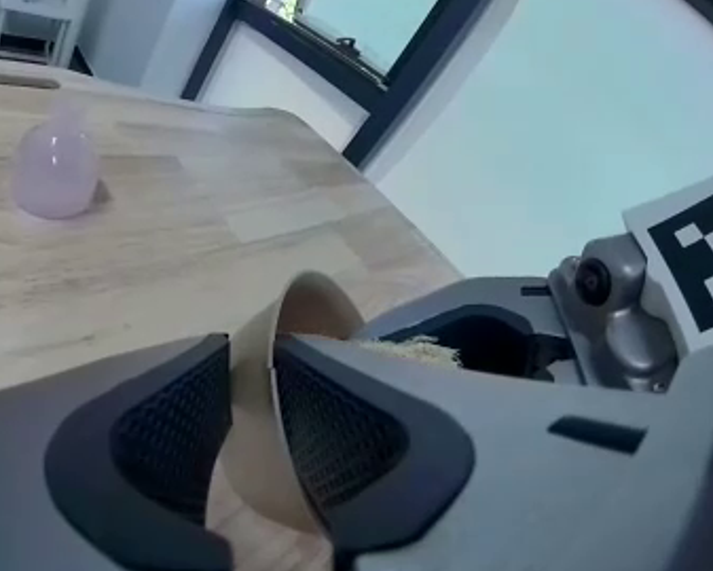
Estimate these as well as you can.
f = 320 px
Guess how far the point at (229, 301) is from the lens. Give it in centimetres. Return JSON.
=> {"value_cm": 28.0}
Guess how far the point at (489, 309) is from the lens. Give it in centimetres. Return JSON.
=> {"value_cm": 15.5}
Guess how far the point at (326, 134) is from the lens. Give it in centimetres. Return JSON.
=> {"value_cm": 110.0}
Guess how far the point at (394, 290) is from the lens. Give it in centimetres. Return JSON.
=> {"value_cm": 50.5}
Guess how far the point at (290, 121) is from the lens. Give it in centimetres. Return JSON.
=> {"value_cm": 72.7}
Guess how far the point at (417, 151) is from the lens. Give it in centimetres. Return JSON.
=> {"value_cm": 103.0}
